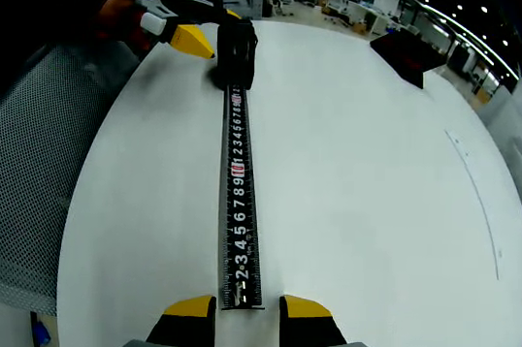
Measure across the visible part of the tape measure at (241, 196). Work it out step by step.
Physical size ≈ 2.5 cm
Edge pixels: (220, 197), (254, 196)
Size in pixels = sqrt((254 - 220)^2 + (197 - 196)^2) = 34 px
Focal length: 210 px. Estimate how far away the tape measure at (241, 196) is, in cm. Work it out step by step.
Distance from the camera = focal length * physical size / size in pixels = 210 * 2.5 / 34 = 15.4 cm
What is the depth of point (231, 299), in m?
0.111
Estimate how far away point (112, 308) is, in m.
0.111
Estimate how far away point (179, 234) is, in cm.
14.3
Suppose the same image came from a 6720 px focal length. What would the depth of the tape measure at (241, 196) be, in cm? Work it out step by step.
Distance from the camera = focal length * physical size / size in pixels = 6720 * 2.5 / 34 = 494.1 cm
